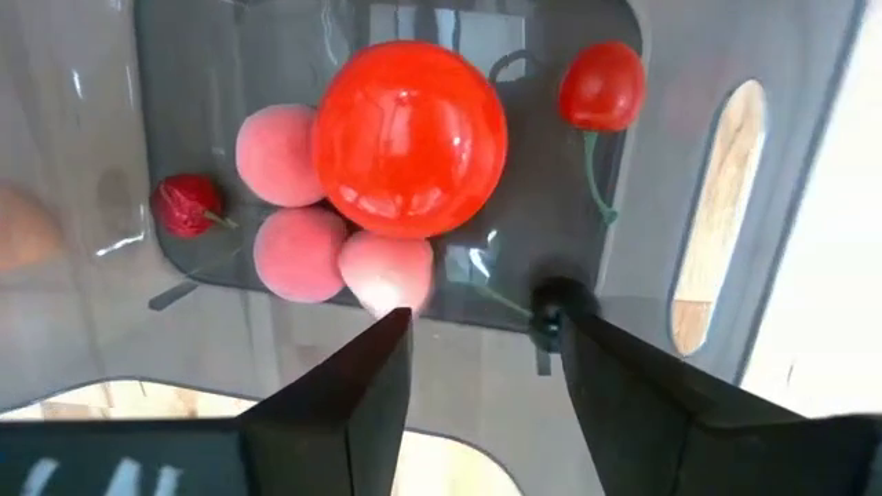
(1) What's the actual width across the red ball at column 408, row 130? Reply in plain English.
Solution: The red ball at column 408, row 130 measures 0.051 m across.
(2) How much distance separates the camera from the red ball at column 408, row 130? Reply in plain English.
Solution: The red ball at column 408, row 130 sits 0.109 m from the camera.
